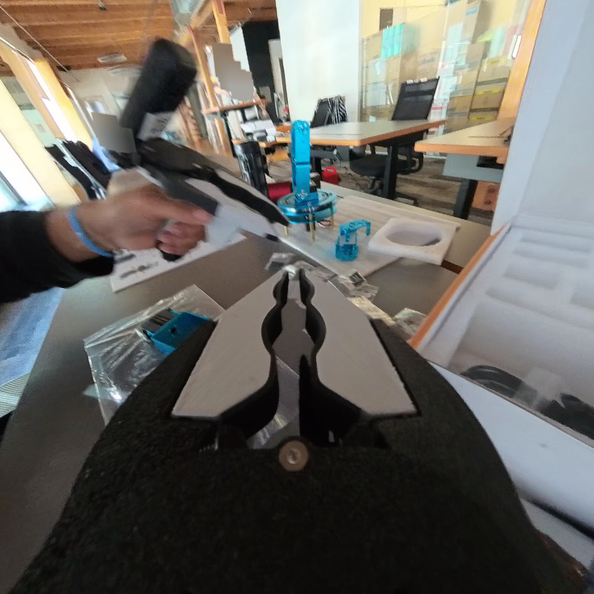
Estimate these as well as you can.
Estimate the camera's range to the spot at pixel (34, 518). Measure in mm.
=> approx. 199 mm
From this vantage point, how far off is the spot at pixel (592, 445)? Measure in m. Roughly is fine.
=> approx. 0.12 m
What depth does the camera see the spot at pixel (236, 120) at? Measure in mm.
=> approx. 4350 mm
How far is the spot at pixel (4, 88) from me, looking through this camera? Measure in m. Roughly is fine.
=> approx. 3.09 m
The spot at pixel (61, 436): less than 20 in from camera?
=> yes
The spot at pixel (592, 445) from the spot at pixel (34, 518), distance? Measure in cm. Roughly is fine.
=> approx. 38 cm
